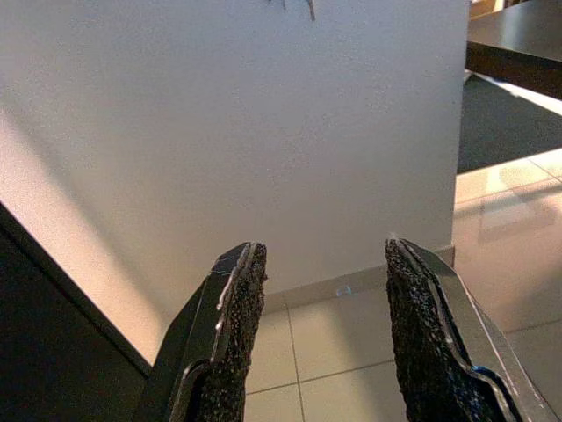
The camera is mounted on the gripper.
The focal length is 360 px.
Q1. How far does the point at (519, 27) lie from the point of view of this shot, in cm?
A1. 83.2

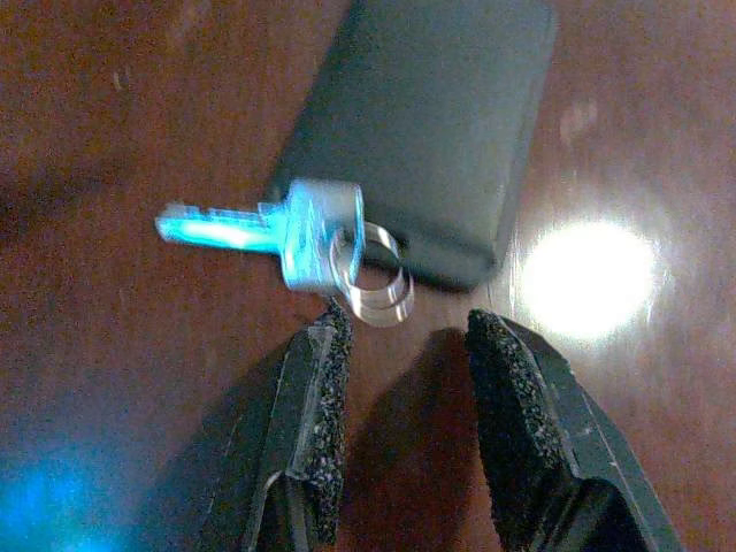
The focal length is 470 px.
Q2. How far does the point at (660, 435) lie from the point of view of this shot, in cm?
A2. 10.9

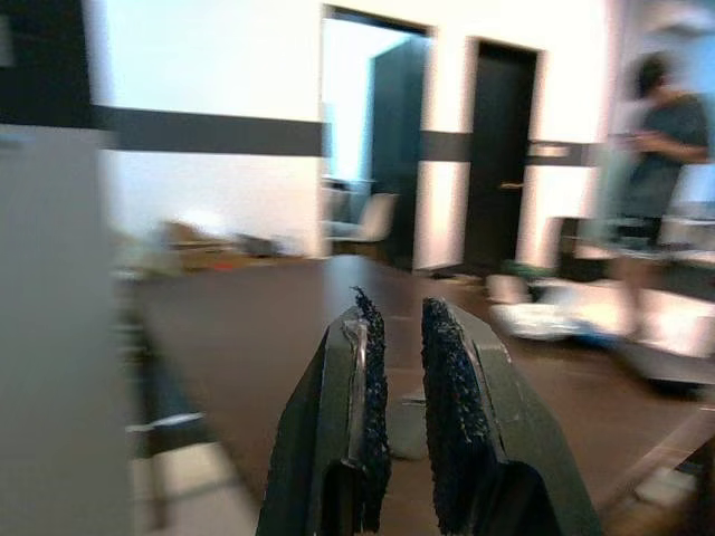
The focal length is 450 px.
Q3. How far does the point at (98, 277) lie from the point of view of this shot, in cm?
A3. 88.0

